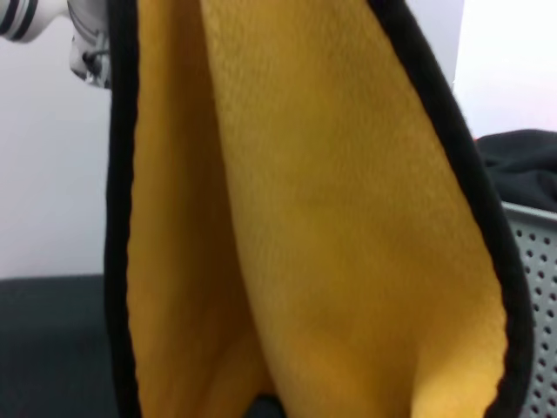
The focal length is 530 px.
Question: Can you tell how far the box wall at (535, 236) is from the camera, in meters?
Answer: 0.322 m

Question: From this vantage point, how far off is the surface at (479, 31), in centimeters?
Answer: 67.1 cm

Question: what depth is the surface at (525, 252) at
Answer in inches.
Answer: 13.0 in

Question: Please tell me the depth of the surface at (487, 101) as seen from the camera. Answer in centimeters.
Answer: 66.7 cm

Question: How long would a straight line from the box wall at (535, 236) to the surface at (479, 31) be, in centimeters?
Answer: 43.4 cm

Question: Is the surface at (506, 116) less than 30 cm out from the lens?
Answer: No

